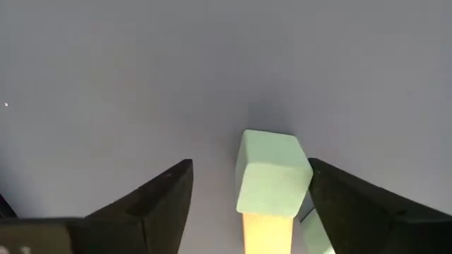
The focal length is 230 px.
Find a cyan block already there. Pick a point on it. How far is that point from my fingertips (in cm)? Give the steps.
Where the fingertips would meet: pixel (249, 169), depth ≈ 11.0 cm
Cyan block already there: pixel (273, 170), depth ≈ 9.4 cm
Ahead = object depth - fingertip depth = 9.4 - 11.0 = -1.6 cm
Right of the fingertips ≈ 0.9 cm
Down from the fingertips ≈ -0.2 cm
Straight-line distance = sqrt(ahead^2 + right^2 + down^2) = sqrt((-1.6)^2 + 0.9^2 + (-0.2)^2) = 1.8 cm
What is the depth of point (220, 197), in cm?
14.4
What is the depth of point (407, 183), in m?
0.145
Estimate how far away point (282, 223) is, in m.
0.132
